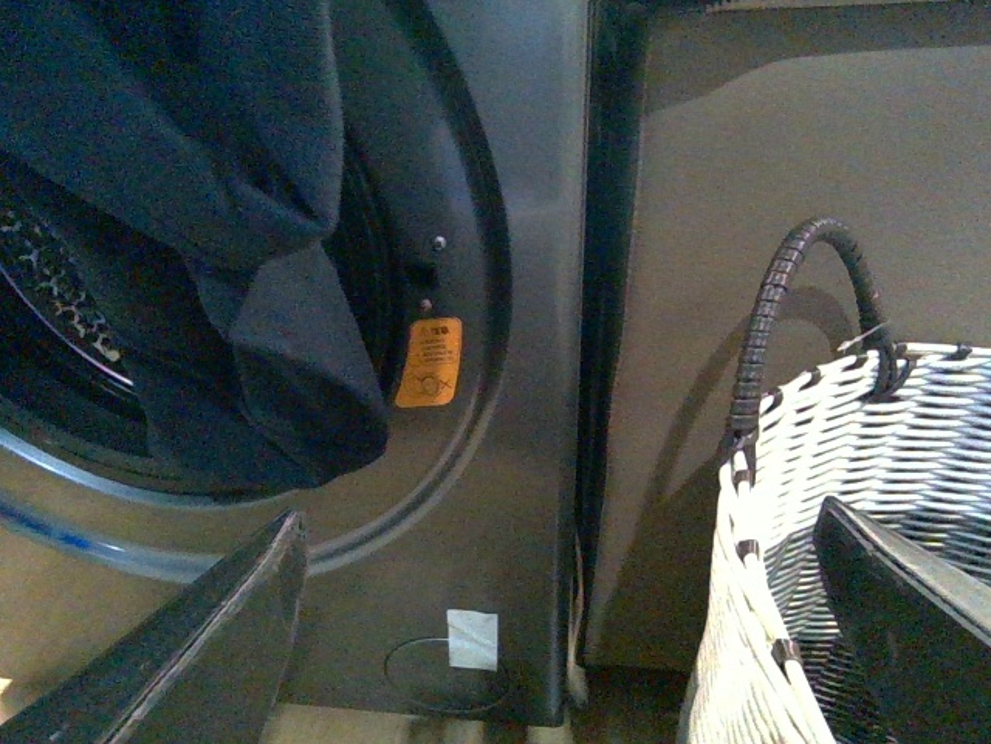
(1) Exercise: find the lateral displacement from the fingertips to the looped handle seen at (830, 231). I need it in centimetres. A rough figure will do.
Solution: It comes to 14cm to the right.
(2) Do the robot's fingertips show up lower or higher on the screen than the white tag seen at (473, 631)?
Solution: The robot's fingertips are higher in the picture.
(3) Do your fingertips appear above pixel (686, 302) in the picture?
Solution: No.
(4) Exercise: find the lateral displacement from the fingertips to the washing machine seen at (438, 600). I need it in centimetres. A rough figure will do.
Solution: It comes to 5cm to the left.
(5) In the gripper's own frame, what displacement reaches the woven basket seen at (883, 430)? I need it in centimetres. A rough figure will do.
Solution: The TCP reaches the woven basket seen at (883, 430) after a tool-frame translation of 22cm to the right, 13cm down and 22cm forward.
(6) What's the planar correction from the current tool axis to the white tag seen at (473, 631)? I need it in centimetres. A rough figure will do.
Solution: The sideways and vertical offset from the gripper's axis to the white tag seen at (473, 631) is 3cm to the left and 36cm down.
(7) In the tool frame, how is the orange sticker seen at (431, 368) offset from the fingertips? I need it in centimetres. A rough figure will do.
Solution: The gripper should go 5cm to the left, 11cm down and 25cm forward.
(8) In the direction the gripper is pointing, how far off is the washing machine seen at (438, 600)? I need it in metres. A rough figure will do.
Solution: The washing machine seen at (438, 600): 0.26m.
